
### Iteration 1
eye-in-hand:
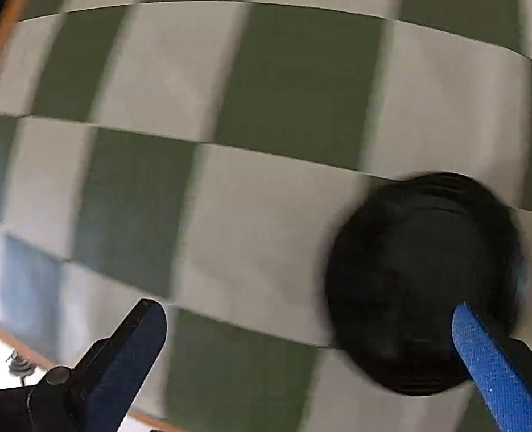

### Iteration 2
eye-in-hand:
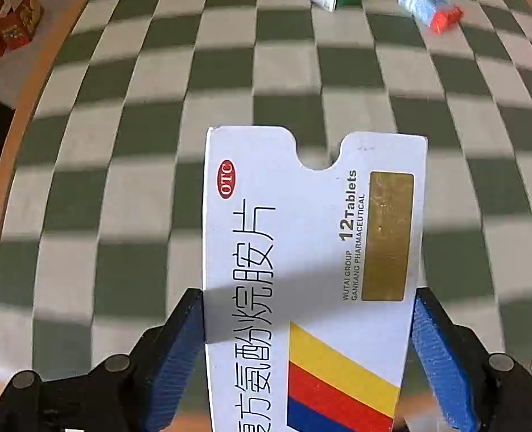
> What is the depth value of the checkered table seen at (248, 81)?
0.39 m from the camera.
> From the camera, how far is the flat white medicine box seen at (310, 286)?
I'd say 0.11 m.
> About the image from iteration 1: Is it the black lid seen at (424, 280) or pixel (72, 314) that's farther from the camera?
Pixel (72, 314) is farther.
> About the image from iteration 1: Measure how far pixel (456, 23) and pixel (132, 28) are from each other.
Somewhere around 0.17 m.
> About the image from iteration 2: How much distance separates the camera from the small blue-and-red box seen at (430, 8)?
I'd say 0.41 m.
